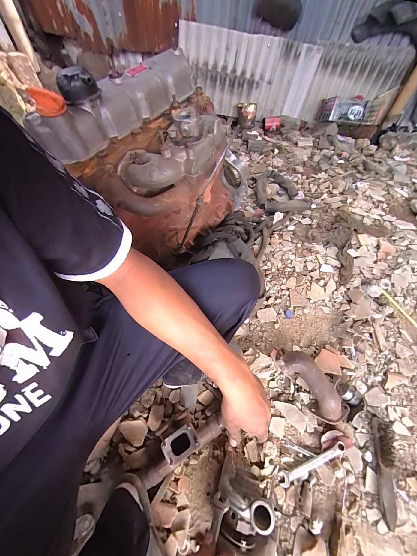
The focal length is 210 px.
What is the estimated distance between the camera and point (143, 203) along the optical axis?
522mm

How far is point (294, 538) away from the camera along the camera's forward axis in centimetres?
53.0

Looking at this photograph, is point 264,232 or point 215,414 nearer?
point 215,414

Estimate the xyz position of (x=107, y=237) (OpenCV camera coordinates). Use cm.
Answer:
(-12.3, -4.9, 25.9)

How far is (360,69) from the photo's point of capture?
1589 mm

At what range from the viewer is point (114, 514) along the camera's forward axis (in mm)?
432

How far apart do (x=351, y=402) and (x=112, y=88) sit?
105.6 centimetres

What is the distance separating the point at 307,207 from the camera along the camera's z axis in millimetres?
1217

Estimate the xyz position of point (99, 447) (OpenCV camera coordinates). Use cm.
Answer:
(-29.0, 45.0, 56.6)

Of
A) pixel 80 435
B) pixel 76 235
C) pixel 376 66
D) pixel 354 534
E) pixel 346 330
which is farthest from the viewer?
pixel 376 66

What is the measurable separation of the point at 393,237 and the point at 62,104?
1420 mm

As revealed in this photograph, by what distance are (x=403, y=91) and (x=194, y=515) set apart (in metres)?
2.656

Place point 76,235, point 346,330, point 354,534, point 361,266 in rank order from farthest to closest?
point 361,266, point 346,330, point 354,534, point 76,235

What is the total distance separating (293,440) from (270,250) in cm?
76.2

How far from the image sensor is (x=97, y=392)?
1.076ft

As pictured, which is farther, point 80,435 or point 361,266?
point 361,266

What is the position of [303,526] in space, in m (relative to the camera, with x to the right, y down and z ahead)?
(0.241, 0.630, 0.541)

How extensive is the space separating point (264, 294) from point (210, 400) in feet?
1.523

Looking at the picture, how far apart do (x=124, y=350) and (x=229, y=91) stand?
202.6 cm

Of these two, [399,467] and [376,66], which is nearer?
[399,467]

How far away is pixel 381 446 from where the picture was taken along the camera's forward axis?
1.934 ft

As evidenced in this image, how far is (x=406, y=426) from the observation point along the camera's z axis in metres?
0.634

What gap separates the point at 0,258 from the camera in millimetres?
183
